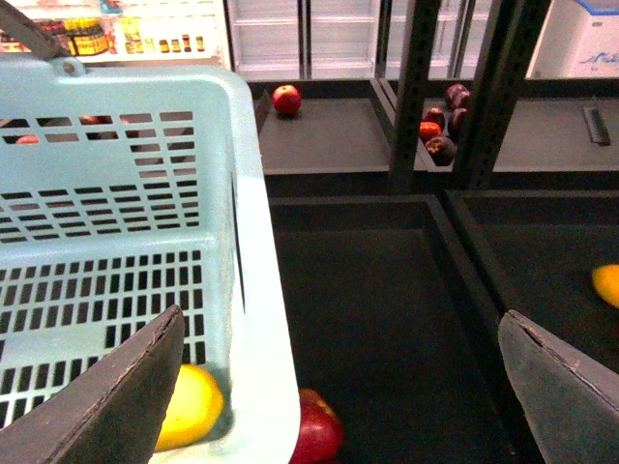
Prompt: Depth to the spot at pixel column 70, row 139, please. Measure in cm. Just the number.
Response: 31.5

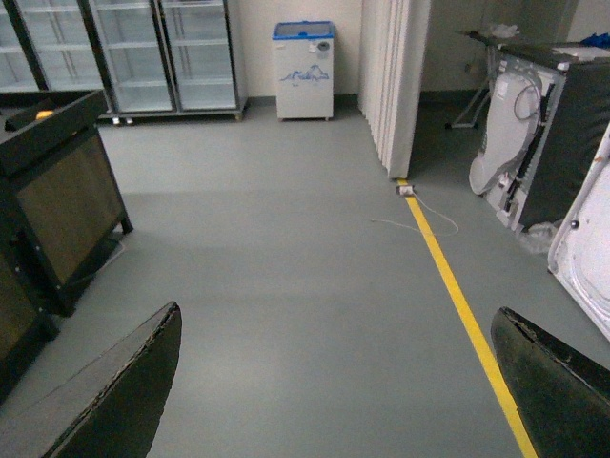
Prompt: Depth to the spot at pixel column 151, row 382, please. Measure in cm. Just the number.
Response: 8.3

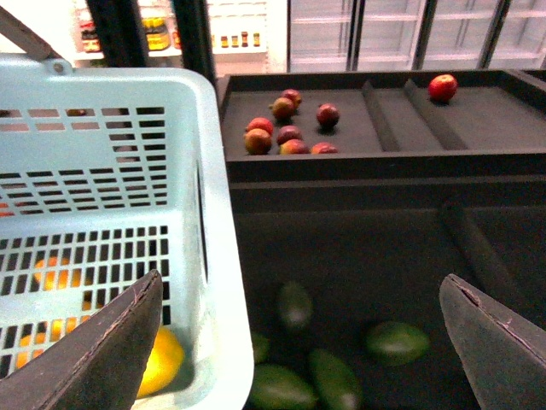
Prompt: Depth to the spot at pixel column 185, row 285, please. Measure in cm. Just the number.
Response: 37.4

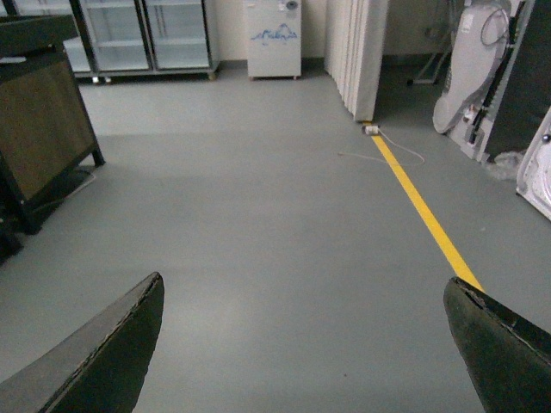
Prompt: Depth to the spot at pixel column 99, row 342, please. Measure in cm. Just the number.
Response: 7.0

